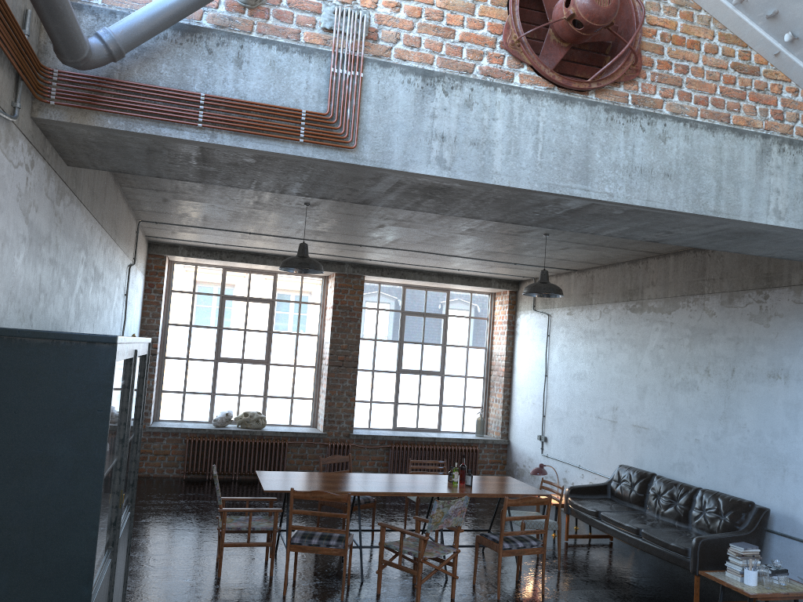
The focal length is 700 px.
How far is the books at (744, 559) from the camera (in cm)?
650.7
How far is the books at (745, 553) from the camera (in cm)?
650.7
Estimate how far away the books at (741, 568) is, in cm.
650.2
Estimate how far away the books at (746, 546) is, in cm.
652.3
